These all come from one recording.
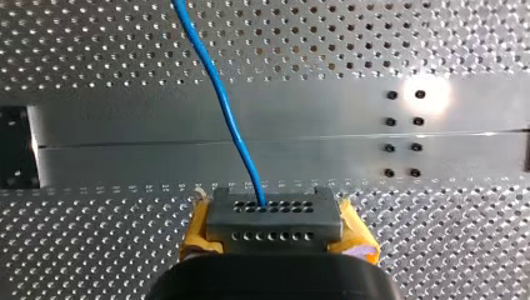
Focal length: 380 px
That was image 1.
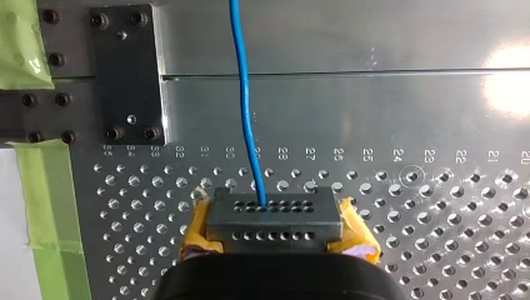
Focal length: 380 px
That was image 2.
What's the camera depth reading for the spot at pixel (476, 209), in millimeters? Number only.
260
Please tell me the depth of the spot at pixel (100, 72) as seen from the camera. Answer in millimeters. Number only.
282
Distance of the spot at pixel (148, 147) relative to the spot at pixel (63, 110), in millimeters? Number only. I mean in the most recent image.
74
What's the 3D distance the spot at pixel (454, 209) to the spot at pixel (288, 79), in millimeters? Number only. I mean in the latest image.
146
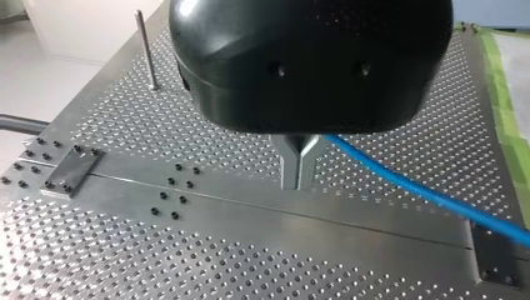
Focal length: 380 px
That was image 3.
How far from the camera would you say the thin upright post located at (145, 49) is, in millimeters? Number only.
691
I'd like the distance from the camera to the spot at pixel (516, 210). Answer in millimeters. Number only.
577
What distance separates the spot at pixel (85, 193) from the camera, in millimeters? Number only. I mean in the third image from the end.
460
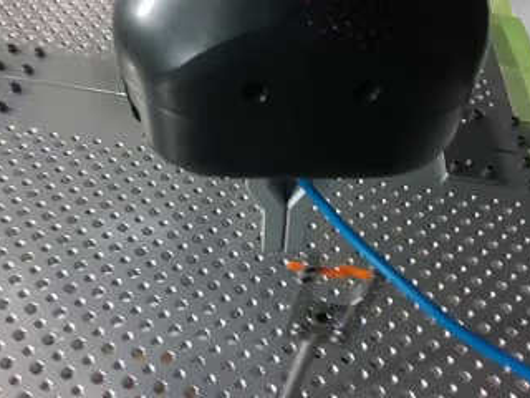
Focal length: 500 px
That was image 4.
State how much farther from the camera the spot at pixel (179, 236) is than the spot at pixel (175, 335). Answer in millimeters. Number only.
54
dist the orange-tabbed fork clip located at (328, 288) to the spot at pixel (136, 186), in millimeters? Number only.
181
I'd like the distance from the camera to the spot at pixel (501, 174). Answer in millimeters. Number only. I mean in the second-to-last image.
629
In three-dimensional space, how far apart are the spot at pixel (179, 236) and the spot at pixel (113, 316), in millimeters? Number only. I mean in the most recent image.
82
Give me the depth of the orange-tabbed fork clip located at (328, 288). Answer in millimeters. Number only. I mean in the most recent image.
379
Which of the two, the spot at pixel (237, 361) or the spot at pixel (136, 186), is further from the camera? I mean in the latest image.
spot at pixel (136, 186)
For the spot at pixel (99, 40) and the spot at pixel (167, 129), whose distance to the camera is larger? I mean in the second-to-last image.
spot at pixel (99, 40)
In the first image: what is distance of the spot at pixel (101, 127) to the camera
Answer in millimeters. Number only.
442
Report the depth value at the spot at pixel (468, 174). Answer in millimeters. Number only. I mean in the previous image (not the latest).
627
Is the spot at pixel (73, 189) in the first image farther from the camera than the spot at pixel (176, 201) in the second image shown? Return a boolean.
true
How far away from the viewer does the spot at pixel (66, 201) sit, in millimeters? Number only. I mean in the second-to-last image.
556
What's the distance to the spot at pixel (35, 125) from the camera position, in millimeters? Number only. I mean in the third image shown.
705
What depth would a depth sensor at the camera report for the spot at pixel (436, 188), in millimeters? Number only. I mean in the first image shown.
445
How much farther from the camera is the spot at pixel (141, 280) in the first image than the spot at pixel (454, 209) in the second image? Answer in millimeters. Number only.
220
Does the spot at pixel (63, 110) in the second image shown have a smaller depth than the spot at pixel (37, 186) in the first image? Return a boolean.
true
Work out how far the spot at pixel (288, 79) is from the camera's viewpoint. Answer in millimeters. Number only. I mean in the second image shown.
261
